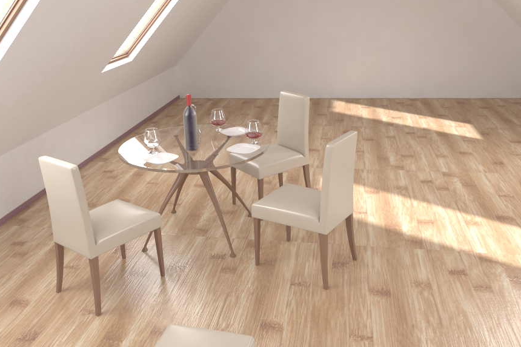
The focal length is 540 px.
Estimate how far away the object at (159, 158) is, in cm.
392.5
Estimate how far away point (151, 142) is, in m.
4.044
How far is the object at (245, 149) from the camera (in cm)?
405.4
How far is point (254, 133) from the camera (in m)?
4.134
